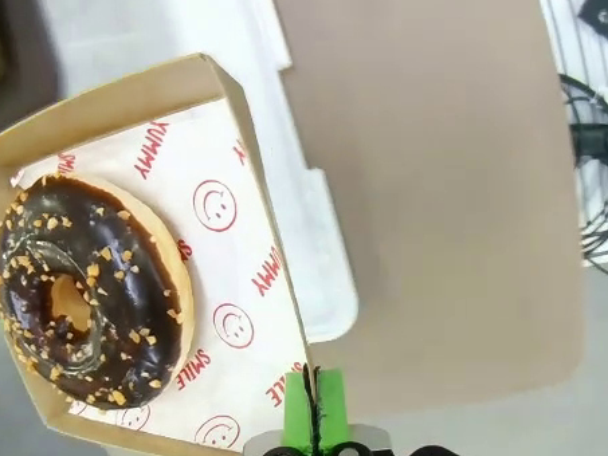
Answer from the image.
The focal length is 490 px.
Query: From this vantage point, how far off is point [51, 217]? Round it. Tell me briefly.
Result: The depth of point [51, 217] is 14 centimetres.
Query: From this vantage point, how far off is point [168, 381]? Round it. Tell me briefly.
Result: The depth of point [168, 381] is 15 centimetres.
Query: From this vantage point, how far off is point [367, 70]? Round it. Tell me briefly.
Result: The depth of point [367, 70] is 45 centimetres.
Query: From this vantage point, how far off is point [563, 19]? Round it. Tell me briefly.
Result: The depth of point [563, 19] is 52 centimetres.
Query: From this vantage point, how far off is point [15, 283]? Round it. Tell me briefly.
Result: The depth of point [15, 283] is 15 centimetres.
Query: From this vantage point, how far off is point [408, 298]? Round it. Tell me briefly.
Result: The depth of point [408, 298] is 51 centimetres.
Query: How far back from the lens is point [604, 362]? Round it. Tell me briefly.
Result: From where the picture was taken, point [604, 362] is about 89 centimetres away.
